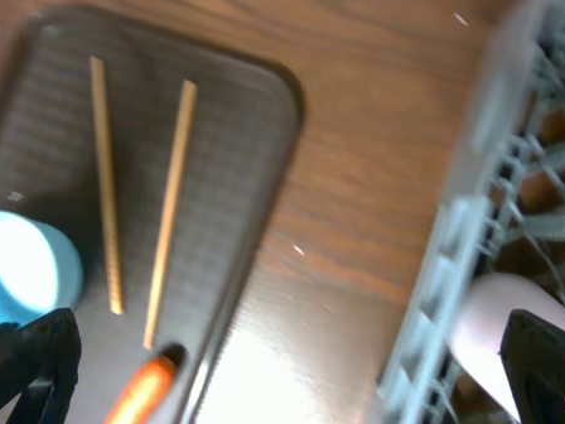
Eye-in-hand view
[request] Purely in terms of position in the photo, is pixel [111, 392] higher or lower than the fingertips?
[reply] lower
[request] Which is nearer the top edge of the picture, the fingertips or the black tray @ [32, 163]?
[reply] the black tray @ [32, 163]
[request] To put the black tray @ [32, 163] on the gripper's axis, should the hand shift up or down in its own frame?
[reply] down
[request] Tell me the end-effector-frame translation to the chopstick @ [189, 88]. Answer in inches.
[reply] 3.9 inches to the left / 0.1 inches up / 12.2 inches forward
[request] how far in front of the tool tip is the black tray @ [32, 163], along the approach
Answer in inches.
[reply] 11.9 inches
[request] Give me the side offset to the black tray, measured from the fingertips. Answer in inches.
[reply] 10.3 inches to the left
